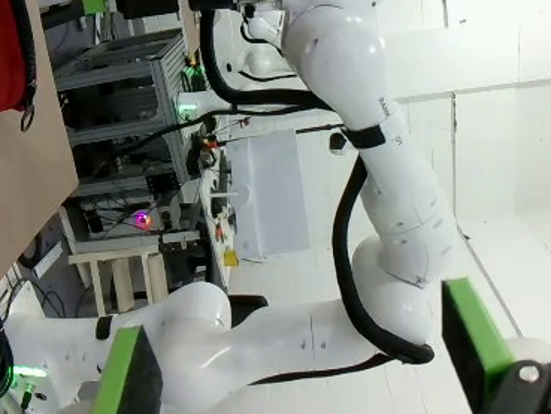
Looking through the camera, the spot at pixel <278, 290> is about 159.7 in away.
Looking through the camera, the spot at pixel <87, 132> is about 96.5 in away.
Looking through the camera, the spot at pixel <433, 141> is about 181.5 in away.
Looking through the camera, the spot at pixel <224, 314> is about 34.6 in away.
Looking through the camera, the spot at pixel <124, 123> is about 97.9 in away.
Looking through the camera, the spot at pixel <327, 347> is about 30.0 in away.
